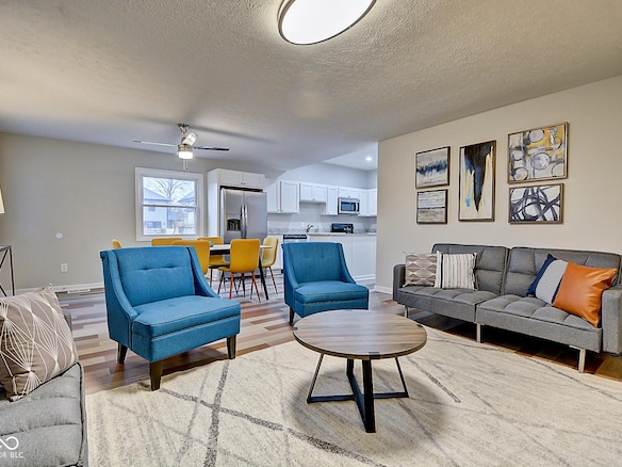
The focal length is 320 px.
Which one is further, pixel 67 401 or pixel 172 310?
pixel 172 310

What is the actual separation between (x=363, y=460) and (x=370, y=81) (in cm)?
295

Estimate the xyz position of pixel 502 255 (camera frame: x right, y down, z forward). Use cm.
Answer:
(206, 23, 347)

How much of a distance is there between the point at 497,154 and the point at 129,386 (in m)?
4.23

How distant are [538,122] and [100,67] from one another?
169 inches

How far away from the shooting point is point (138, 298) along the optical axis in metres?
2.50

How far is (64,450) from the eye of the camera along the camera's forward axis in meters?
0.95

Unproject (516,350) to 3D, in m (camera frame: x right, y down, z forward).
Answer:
(1.80, 1.02, 2.83)

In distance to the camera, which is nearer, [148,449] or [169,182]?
[148,449]

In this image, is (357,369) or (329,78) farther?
(329,78)

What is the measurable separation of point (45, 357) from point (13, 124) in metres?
4.57

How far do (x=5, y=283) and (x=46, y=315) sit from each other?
15.6ft

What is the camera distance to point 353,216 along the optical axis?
874cm

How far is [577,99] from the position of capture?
125 inches

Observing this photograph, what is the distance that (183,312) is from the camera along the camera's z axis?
2277 mm

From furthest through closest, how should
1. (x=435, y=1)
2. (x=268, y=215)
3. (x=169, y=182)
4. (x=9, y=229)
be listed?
(x=268, y=215) → (x=169, y=182) → (x=9, y=229) → (x=435, y=1)

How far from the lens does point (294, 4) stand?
184 cm

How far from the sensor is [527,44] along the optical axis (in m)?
2.42

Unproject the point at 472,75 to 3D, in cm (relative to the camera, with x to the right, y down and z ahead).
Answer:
(146, -143, 293)

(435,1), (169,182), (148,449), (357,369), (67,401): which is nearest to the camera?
(67,401)

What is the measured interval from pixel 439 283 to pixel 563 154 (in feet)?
5.89

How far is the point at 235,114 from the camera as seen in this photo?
4033 mm

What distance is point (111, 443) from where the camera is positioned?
1.60m
